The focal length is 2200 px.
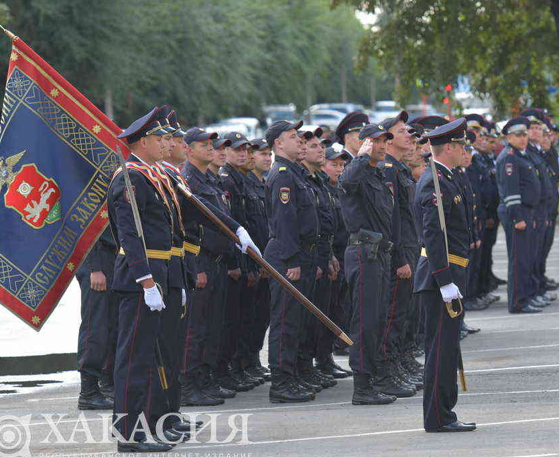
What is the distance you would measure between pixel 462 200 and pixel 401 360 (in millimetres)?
3906

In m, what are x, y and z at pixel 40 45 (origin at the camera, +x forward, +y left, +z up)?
(72.37, 7.86, 6.02)

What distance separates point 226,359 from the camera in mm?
18285

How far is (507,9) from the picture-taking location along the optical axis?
45.3 meters

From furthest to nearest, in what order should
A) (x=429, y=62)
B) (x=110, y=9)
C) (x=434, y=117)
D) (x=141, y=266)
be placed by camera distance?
(x=110, y=9) > (x=429, y=62) > (x=434, y=117) > (x=141, y=266)

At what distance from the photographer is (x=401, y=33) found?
4505 centimetres

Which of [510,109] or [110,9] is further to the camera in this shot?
[110,9]

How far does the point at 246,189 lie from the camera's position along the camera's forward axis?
19.5 metres

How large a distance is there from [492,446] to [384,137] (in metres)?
3.98

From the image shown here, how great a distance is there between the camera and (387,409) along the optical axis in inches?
645

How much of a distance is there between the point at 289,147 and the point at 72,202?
251cm

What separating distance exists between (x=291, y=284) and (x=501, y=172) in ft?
32.1

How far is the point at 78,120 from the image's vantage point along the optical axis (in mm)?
15671

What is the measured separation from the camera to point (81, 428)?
15.5 metres

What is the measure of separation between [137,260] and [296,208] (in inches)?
158

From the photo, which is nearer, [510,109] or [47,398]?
[47,398]

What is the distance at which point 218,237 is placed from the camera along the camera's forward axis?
1753 cm

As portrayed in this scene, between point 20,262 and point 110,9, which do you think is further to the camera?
point 110,9

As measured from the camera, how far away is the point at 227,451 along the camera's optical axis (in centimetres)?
1389

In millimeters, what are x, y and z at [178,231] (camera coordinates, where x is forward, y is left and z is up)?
(14524, 665, -22)

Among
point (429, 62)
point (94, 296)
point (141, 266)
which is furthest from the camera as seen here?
point (429, 62)

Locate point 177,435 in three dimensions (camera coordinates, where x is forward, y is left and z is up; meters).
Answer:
(14.45, 0.67, -1.35)

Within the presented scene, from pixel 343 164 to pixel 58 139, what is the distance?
5.56m
